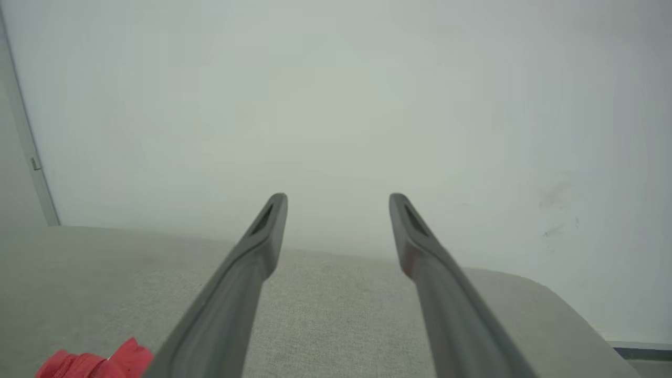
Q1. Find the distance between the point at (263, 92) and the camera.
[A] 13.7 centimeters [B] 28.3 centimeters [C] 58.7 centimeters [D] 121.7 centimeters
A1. [C] 58.7 centimeters

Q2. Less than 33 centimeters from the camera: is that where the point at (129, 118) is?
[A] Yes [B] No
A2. [B] No

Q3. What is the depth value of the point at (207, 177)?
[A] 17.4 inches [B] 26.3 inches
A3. [B] 26.3 inches

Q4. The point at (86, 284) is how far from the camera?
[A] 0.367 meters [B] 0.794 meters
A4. [A] 0.367 meters

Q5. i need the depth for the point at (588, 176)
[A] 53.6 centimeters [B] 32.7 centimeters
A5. [A] 53.6 centimeters

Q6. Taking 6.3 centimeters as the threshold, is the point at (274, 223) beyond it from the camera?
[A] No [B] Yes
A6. [B] Yes

